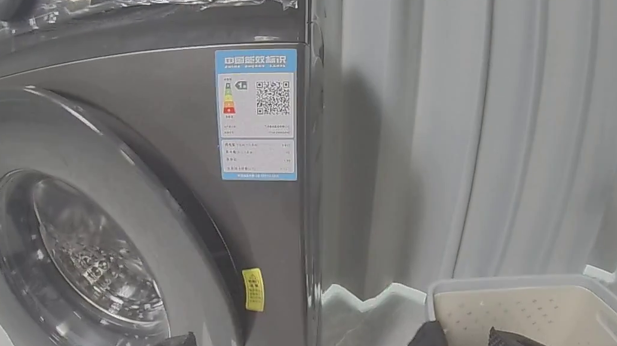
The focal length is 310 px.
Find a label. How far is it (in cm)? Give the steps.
Pixel: (256, 115)
Opposite edges: (256, 49), (256, 180)
Size in pixels = 180 - 49 = 131 px
Real size ≈ 10.9 cm
Depth = focal length * real size / size in pixels = 310 * 10.9 / 131 = 25.8 cm
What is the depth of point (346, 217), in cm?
91.3
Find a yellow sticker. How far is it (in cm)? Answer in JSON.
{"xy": [252, 290], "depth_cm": 30.7}
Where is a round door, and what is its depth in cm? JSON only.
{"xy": [79, 268], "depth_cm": 40.7}
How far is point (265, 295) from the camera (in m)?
0.311
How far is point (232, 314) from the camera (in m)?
0.261
